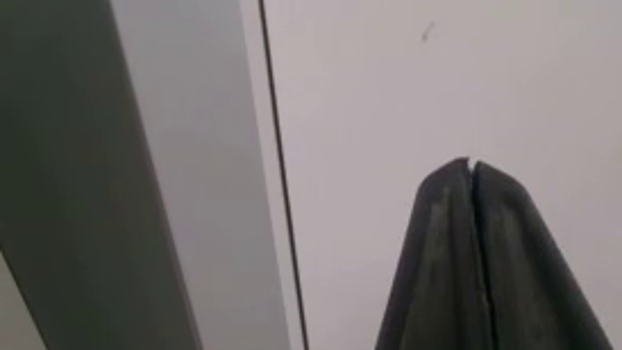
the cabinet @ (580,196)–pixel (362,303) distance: 16.8cm.
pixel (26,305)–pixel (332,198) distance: 23.3cm.
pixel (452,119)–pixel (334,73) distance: 7.4cm.
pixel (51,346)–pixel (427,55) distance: 35.6cm.
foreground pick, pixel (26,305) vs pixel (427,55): Pixel (427,55).
